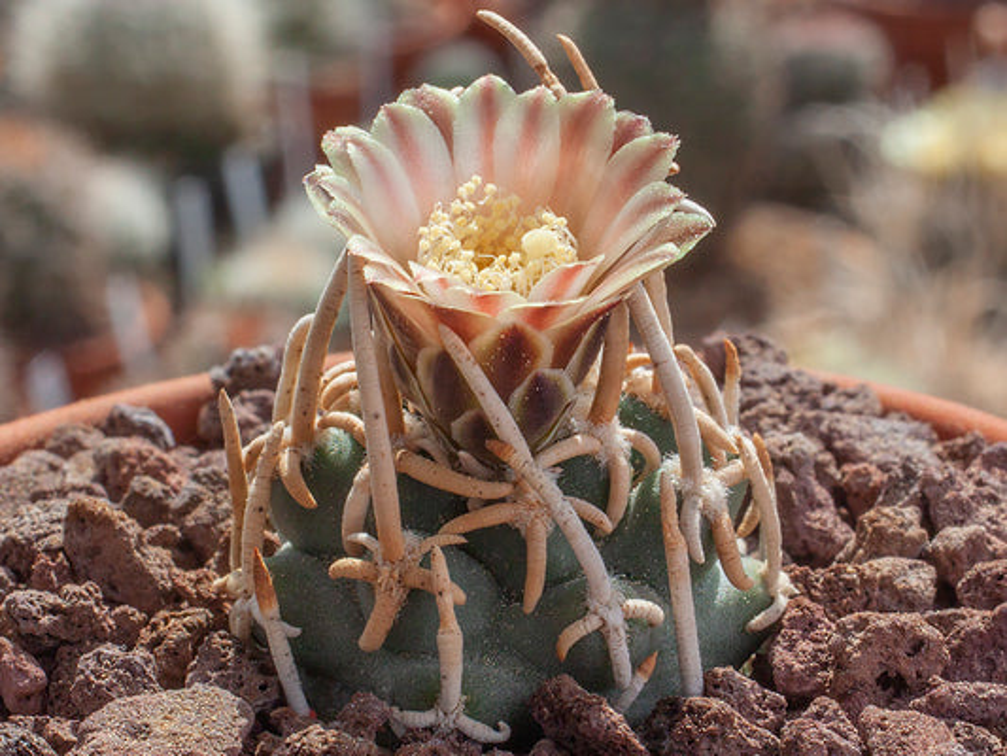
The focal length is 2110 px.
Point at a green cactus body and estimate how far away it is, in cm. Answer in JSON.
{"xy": [492, 594], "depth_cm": 17.5}
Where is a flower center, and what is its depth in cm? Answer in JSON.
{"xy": [494, 240], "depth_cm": 17.3}
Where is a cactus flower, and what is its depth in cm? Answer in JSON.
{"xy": [503, 239], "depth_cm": 17.3}
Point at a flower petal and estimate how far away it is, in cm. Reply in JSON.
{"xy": [582, 152], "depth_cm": 17.3}
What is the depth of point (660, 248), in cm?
15.9
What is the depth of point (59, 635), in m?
0.186
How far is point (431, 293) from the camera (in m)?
0.161
